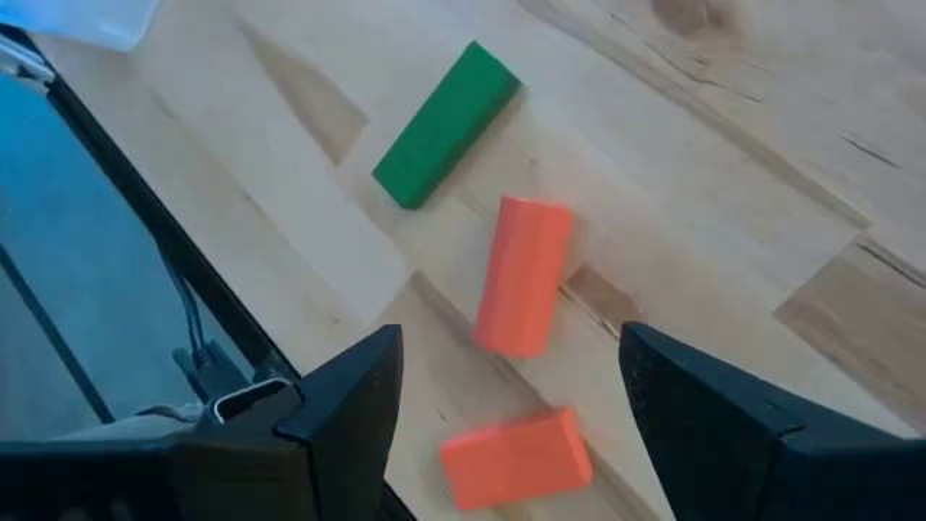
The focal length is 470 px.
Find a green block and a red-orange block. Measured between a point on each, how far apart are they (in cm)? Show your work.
Green block: at (478, 87), depth ≈ 19.9 cm
Red-orange block: at (515, 462), depth ≈ 19.6 cm
Gap across the image ≈ 15.9 cm
Depth gap = 19.9 − 19.6 = 0.3 cm
Straight-line distance = √(gap across the image² + depth gap²) = √(15.9² + 0.3²) = 15.9 cm
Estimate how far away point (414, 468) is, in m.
0.23
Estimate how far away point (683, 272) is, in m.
0.18
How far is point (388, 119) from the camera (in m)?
0.23
